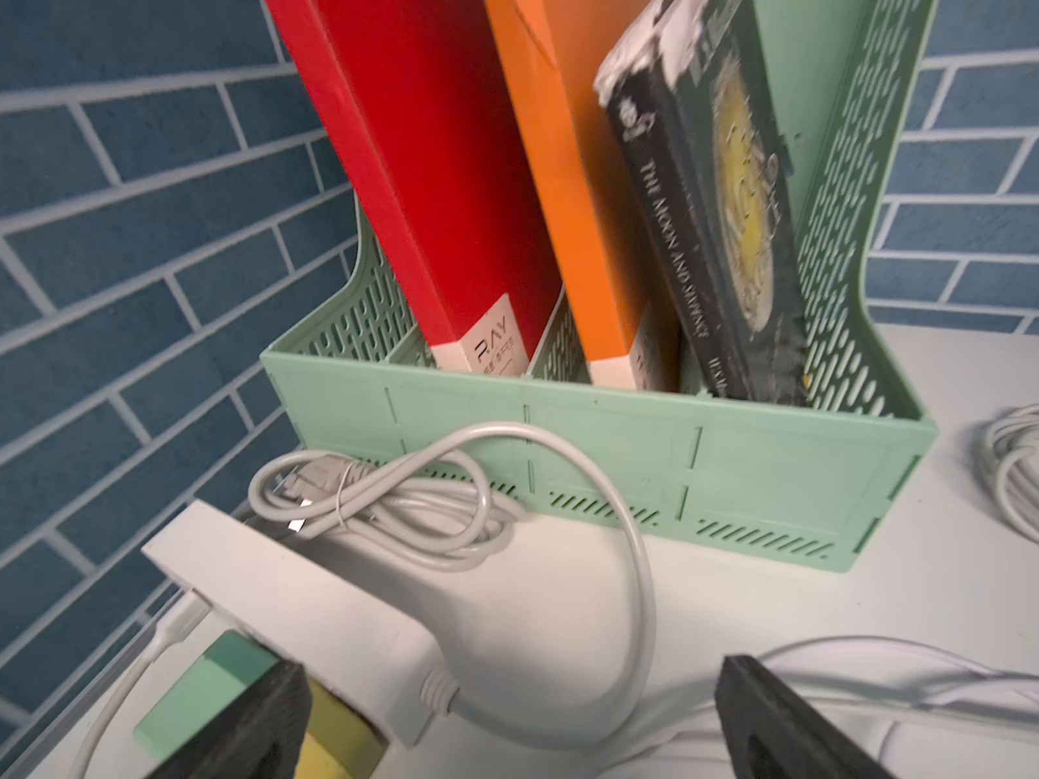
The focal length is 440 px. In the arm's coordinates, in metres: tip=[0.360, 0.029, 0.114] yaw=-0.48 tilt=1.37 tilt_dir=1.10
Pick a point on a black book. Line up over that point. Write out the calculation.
Black book: at (680, 85)
Where the gripper would land: below the picture
Error right in the picture ≈ 0.055 m
Error up in the picture ≈ 0.115 m
Picture right, in the arm's axes = (cos(yaw), sin(yaw)) = (cos(-0.48), sin(-0.48)) = (0.887, -0.462)
Picture up, in the arm's axes = (-sin(yaw), cos(yaw)) = (0.462, 0.887)
Move = error right × picture right + error up × picture up = 0.055 × (0.887, -0.462) + 0.115 × (0.462, 0.887) = (0.102, 0.077) m
Target = tip + move = (0.360, 0.029) + (0.102, 0.077) = (0.462, 0.106) m
Distance to move = √(0.102² + 0.077²) = 0.128 m
Lined up to begin with (within 0.02 m)? 0.128 ≥ 0.02, so no
